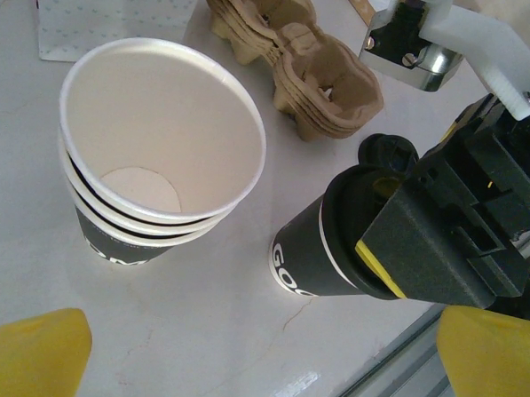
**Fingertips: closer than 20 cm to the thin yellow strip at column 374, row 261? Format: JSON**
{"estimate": true}

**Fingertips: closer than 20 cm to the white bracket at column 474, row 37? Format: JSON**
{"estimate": true}

